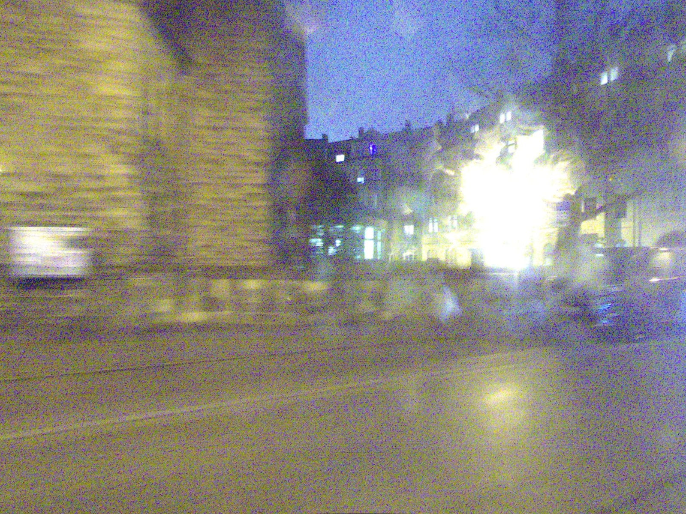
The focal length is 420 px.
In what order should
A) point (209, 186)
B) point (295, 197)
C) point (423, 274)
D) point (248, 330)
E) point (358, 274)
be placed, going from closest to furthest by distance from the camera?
point (248, 330), point (358, 274), point (423, 274), point (209, 186), point (295, 197)

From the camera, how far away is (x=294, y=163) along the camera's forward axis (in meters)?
17.4

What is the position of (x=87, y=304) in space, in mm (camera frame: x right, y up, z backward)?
(-5257, -949, -8993)

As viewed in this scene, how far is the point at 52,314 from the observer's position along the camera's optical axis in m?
9.04

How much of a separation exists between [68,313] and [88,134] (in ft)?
11.9

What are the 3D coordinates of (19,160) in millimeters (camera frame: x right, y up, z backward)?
(-6672, 1912, -9111)

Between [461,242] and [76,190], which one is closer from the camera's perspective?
[76,190]

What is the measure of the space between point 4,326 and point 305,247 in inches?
374

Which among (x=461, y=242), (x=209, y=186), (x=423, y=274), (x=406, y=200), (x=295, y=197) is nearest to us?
(x=423, y=274)

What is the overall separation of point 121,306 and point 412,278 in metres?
6.52

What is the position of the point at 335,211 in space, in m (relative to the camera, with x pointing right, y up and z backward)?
(-0.25, 1.68, -16.31)

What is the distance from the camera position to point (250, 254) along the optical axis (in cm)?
1238

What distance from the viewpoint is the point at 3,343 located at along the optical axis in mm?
6859

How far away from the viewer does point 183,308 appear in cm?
909

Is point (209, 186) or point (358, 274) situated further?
point (209, 186)

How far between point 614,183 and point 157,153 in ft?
116

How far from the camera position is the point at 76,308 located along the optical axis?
29.5ft

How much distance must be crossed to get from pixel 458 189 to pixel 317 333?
45845mm

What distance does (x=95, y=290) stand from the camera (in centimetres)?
905

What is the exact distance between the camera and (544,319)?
28.4ft

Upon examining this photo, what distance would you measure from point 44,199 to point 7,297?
79.6 inches

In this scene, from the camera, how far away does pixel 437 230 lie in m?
53.9

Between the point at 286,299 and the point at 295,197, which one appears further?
the point at 295,197
